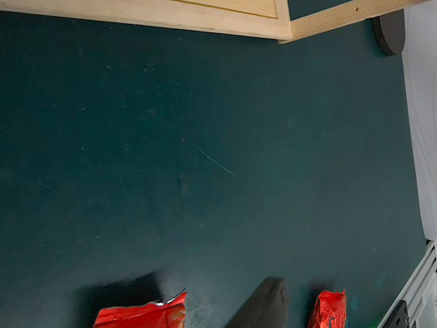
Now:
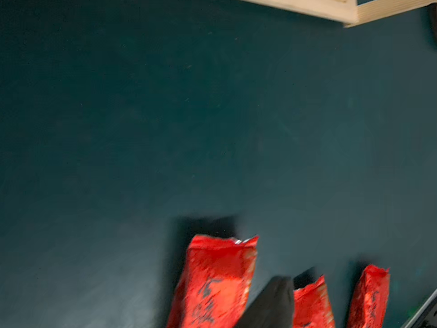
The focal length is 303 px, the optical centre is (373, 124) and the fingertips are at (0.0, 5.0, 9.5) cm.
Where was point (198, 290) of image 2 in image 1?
out of view
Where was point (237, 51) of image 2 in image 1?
[146, 83]
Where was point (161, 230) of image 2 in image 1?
[58, 309]
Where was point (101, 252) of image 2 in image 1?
out of view
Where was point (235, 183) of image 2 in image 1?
[154, 235]
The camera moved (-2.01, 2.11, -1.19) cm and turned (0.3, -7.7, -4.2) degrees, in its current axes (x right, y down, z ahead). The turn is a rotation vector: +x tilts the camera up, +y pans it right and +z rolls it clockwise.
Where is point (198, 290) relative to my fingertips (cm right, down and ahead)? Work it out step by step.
In image 1: out of view, so can't triangulate
Estimated depth ≈ 21.9 cm
Right of the camera ≈ -12.7 cm
Down from the camera ≈ 11.3 cm
Offset = (right, down, depth) - fingertips = (-12.7, 11.3, 21.9) - (0.0, 5.0, 9.5) = (-12.7, 6.3, 12.4) cm
Between the fingers? no
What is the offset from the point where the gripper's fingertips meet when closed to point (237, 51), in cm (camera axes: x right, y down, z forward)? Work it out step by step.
In image 1: (146, 83)
Lens distortion: small
Corrected for the turn = (146, 83) rotated by (-0.3, 7.7, 4.2) degrees = (207, 74)
Shift in x = 207 - 237 = -30 px
Pixels from centre = 207 - 373 = -166 px
Depth = (focal length × move right - pixels from centre × move ahead) / shift = (303 × (-2.01) - (-166) × (-1.19)) / (-30) = (-609.03 - 197.54) / (-30) = -806.57 / (-30) = 26.9 cm
Right of the camera ≈ -12.1 cm
Down from the camera ≈ -6.0 cm
Offset = (right, down, depth) - fingertips = (-12.1, -6.0, 26.9) - (0.0, 5.0, 9.5) = (-12.1, -11.0, 17.4) cm
Between the fingers? no
